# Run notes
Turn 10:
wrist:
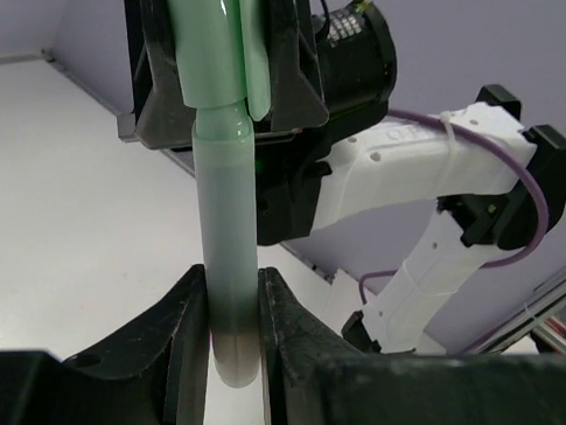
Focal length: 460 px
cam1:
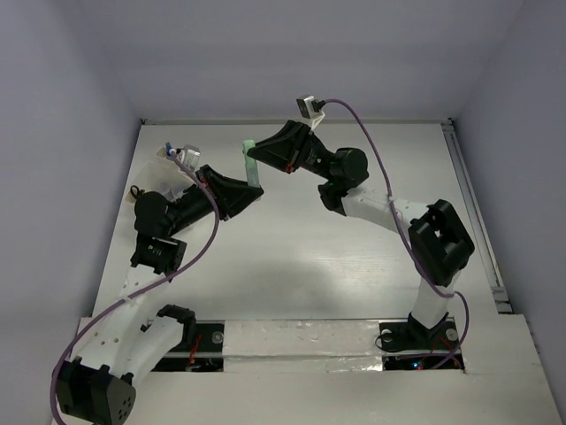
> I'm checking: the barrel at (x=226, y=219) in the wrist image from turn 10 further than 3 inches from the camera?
yes
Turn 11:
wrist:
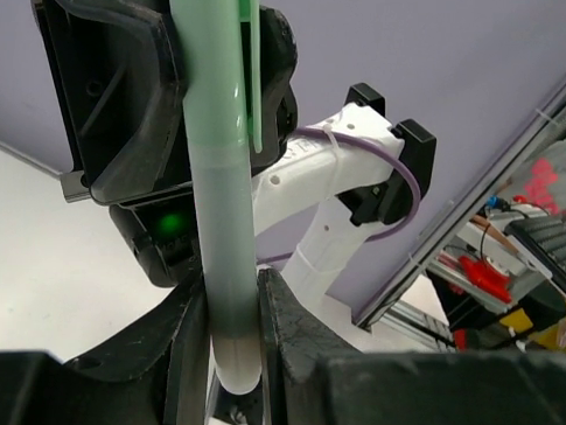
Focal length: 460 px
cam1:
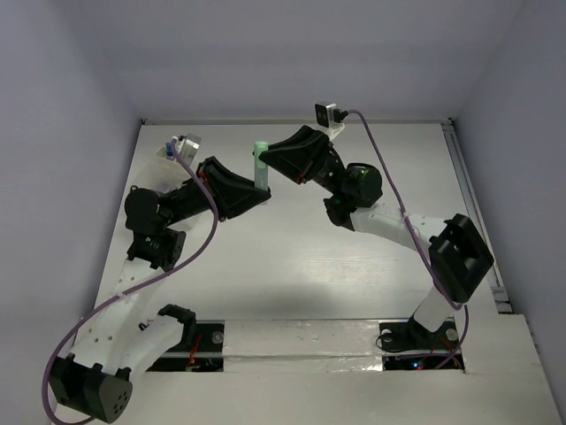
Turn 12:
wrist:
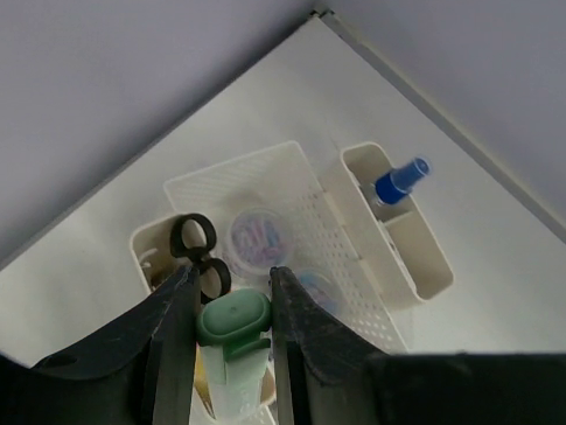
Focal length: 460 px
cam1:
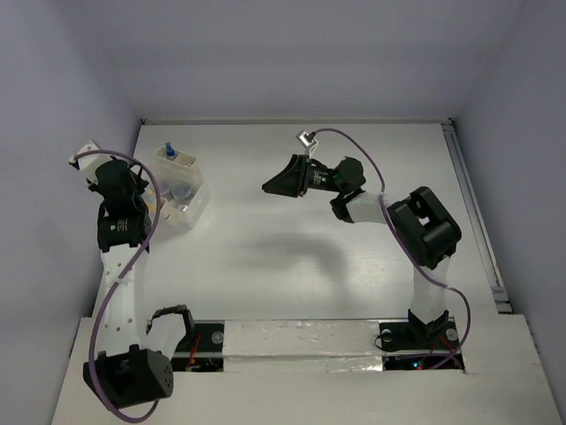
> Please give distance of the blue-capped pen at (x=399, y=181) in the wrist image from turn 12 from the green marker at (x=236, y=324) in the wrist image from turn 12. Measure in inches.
9.0 inches
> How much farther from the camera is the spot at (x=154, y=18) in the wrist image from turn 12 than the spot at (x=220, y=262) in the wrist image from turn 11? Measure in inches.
7.9 inches
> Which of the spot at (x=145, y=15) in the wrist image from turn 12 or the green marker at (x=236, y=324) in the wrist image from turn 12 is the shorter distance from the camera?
the green marker at (x=236, y=324) in the wrist image from turn 12
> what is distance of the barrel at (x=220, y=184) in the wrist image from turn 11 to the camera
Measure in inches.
4.2 inches
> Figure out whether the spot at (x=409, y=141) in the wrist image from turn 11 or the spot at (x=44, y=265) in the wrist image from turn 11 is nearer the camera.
the spot at (x=409, y=141) in the wrist image from turn 11
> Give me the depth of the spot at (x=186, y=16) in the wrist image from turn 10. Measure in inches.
3.6 inches
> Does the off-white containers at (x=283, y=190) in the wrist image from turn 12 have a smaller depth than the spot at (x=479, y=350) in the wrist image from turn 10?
yes
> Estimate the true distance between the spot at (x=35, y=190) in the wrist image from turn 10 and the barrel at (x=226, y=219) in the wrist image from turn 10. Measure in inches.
23.1 inches
